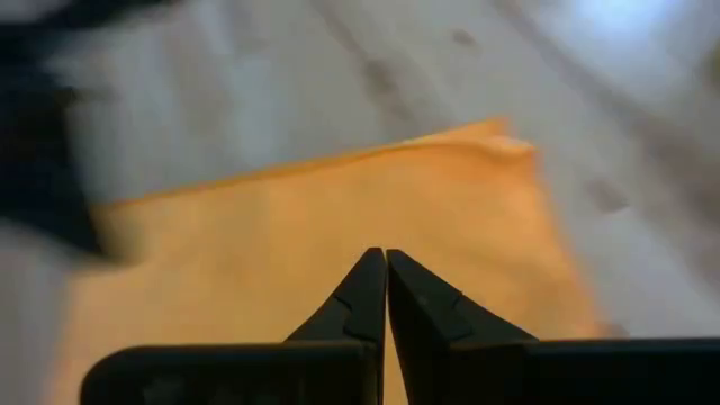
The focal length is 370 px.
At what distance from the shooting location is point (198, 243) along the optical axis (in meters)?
0.231

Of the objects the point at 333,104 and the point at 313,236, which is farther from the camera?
the point at 333,104

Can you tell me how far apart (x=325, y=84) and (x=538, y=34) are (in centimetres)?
15.1

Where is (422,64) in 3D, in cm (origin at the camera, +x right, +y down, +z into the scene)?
(4.5, -9.7, 25.5)

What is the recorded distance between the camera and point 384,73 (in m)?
0.257

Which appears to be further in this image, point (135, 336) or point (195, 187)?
point (195, 187)

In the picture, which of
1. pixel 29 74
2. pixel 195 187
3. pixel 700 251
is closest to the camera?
pixel 29 74

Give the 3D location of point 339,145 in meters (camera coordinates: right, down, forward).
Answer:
(-0.013, -0.038, 0.241)

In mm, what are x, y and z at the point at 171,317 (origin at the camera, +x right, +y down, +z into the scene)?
(-111, 68, 215)

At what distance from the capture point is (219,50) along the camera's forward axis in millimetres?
296

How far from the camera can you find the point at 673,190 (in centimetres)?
19.4

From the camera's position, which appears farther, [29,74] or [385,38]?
[385,38]

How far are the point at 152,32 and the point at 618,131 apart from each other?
370 mm

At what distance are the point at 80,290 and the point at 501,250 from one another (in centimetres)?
26.1

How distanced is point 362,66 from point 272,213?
0.124 metres

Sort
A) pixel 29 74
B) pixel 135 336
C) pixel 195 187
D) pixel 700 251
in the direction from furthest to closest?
1. pixel 195 187
2. pixel 135 336
3. pixel 700 251
4. pixel 29 74

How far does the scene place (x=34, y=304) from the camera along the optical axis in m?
0.235

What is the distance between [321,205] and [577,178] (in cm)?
15.0

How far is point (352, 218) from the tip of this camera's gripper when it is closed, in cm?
11.1

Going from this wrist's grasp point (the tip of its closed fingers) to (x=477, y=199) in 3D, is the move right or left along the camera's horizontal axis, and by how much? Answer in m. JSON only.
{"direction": "right", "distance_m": 0.058}

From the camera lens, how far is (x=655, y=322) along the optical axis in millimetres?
173

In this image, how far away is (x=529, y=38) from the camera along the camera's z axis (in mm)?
248

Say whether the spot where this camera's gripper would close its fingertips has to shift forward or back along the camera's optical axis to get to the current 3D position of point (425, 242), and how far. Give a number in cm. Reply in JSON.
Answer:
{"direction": "forward", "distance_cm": 9.7}

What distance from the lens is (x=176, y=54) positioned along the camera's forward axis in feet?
0.997

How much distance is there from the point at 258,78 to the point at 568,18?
22.5 cm

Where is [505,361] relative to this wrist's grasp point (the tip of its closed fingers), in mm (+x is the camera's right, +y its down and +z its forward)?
(7, 0, -67)

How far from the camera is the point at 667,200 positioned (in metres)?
0.193
